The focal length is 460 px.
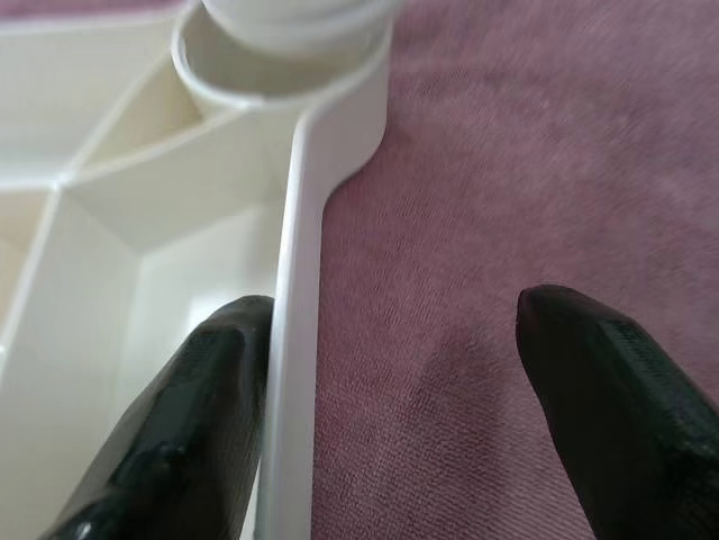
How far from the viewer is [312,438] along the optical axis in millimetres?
109

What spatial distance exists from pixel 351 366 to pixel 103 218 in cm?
9.1

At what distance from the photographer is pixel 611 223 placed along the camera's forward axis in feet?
0.418

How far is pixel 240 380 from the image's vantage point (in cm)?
7.0

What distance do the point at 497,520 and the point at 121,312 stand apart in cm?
12.2

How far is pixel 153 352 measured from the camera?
0.459 feet

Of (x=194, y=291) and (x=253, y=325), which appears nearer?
(x=253, y=325)

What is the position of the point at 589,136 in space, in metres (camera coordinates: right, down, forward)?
(0.069, -0.040, 0.141)

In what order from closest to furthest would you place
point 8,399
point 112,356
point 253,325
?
point 253,325, point 8,399, point 112,356

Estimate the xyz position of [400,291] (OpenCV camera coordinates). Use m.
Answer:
(0.010, 0.007, 0.125)

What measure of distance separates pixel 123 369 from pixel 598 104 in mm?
169

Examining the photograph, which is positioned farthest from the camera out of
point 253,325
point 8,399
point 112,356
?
point 112,356

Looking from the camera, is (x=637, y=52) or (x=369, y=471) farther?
(x=637, y=52)

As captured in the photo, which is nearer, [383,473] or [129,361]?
[383,473]

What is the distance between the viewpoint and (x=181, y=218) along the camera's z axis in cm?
14.9

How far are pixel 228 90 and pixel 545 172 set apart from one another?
0.097 meters

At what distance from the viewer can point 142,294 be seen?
0.492 ft

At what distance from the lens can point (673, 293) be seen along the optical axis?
0.117 meters

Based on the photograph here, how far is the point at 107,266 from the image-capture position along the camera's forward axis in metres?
0.143

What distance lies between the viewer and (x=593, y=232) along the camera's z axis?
12.7cm

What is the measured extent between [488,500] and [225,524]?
2.39 inches

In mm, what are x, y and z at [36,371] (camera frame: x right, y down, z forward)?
(-81, 26, 112)

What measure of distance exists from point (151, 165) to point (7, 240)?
64 mm
